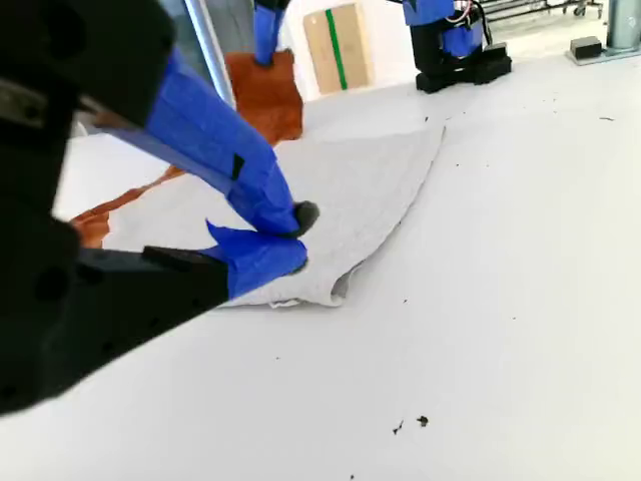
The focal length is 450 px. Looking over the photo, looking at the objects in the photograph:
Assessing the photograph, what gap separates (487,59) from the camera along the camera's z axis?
561 mm

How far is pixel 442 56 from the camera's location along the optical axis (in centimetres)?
57.0

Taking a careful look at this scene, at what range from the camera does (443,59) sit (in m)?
0.571

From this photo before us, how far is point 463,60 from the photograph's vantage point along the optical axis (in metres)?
0.565

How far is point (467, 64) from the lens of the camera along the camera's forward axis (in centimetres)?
56.6

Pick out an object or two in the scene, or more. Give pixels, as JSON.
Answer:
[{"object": "cardboard box", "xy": [337, 45]}, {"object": "grey hem", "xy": [397, 222]}]

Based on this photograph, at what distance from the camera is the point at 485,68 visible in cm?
55.0
